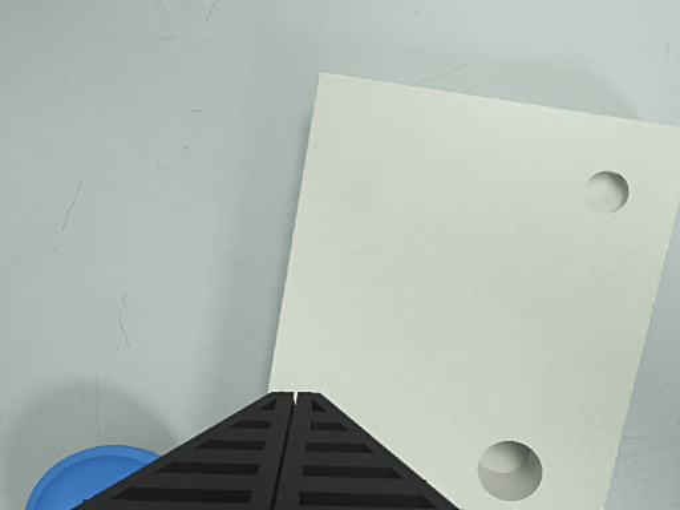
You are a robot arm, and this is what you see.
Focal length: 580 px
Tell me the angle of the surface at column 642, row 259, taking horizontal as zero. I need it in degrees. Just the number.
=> 0
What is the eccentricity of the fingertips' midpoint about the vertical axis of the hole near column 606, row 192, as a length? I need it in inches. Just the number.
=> 3.6
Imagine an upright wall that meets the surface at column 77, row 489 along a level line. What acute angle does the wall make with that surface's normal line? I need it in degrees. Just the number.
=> 38
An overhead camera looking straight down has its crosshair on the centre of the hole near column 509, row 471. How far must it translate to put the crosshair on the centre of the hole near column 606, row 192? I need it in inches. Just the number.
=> 3.7
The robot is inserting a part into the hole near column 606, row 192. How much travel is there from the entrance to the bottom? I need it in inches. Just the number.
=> 0.2
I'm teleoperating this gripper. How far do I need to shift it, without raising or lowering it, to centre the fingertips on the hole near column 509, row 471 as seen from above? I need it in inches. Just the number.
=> 2.8
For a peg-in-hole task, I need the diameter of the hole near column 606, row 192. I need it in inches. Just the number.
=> 0.5
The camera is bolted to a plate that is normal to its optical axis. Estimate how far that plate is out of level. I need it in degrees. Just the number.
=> 10
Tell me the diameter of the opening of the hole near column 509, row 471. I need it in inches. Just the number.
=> 0.8
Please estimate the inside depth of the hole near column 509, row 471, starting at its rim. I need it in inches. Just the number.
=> 0.8
